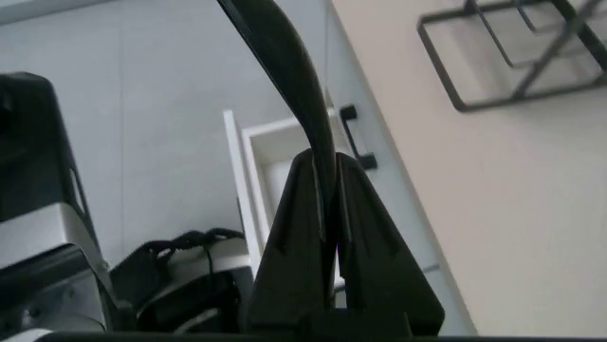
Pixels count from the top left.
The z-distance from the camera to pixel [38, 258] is 314 mm.
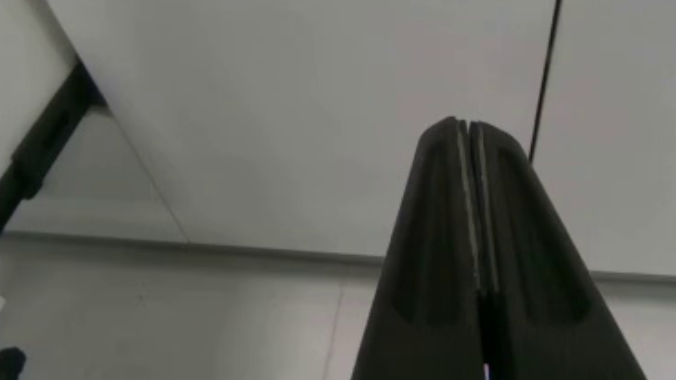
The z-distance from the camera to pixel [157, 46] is 467 mm.
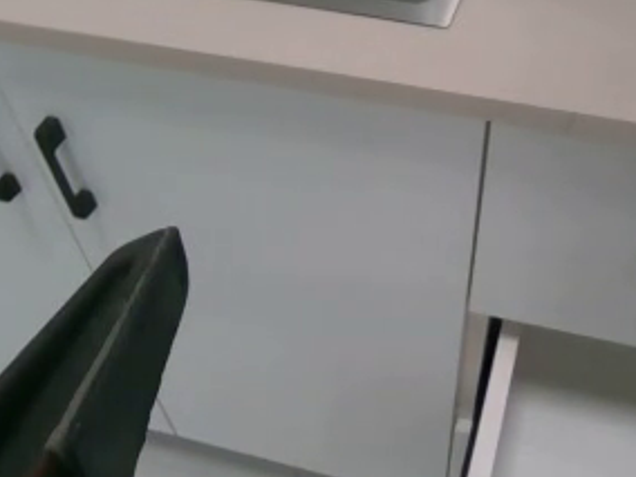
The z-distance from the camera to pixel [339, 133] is 475 mm.
